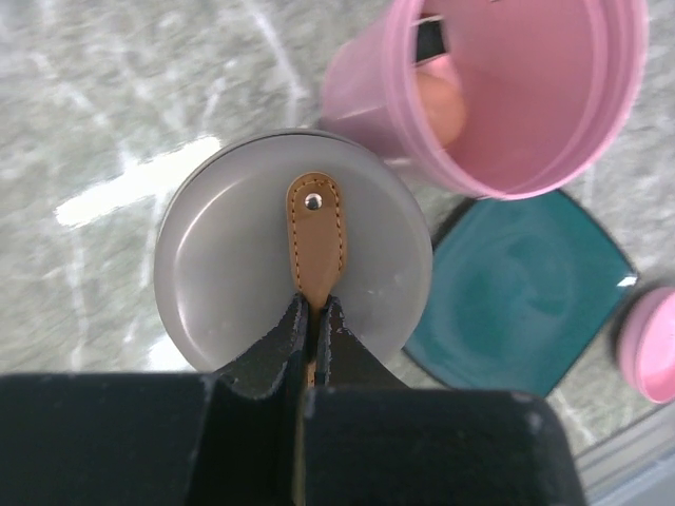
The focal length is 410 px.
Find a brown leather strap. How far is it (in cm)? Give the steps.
Pixel: (317, 237)
Edge pixels: (289, 245), (346, 240)
Span in pixels = sqrt((346 - 289)**2 + (245 - 240)**2) = 57 px
Physical span ~ 1.9 cm
Distance from the camera = focal length * physical span / span in pixels = 410 * 1.9 / 57 = 13.7 cm
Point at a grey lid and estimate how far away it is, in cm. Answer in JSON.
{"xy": [224, 281], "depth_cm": 14.6}
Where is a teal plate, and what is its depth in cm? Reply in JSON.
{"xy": [531, 276], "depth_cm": 34.7}
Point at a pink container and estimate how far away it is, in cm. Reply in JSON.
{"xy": [546, 71], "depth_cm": 21.0}
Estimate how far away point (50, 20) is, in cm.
24.7
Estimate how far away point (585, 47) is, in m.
0.186
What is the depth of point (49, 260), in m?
0.277
